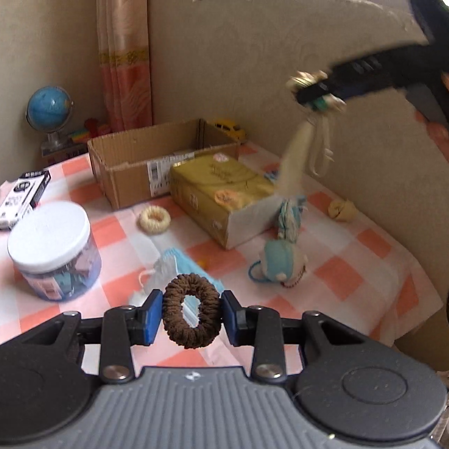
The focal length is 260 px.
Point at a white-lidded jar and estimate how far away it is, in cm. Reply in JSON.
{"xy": [52, 251], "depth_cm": 22.7}
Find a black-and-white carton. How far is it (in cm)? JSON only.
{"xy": [21, 199], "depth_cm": 37.5}
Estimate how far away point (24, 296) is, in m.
0.265
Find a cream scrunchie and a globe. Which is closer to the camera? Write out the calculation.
Cream scrunchie: pixel (155, 219), depth ~ 35.9 cm
Globe: pixel (49, 112), depth ~ 87.7 cm
Depths: 35.9 < 87.7
Answer: cream scrunchie
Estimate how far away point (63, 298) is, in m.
0.260
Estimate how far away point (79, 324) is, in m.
0.088
